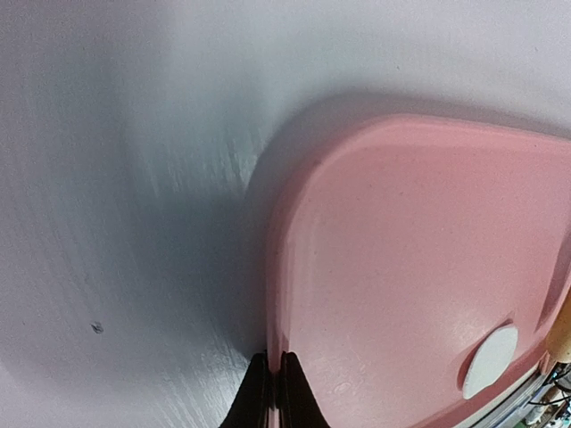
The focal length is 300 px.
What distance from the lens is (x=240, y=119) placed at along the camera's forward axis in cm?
7.0

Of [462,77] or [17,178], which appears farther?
[462,77]

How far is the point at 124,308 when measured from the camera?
0.251 feet

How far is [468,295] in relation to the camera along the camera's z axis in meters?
0.127

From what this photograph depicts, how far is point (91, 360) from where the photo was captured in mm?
79

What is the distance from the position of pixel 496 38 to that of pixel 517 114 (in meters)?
0.037

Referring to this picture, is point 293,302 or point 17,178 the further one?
point 293,302

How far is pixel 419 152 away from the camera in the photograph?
90 millimetres

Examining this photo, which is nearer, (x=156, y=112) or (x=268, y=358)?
(x=156, y=112)

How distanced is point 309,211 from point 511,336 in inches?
7.97

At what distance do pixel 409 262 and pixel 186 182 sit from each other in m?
0.083

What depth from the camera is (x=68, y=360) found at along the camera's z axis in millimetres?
76

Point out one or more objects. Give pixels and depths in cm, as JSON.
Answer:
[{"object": "dumpling wrapper", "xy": [489, 360], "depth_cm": 16.0}]

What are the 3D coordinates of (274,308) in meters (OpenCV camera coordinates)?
(-0.001, 0.031, 0.092)

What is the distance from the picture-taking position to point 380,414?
14.1cm

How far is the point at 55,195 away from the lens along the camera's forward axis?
62 mm

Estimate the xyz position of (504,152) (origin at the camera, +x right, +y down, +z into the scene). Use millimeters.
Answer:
(97, -24, 104)

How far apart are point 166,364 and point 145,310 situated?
0.078 ft
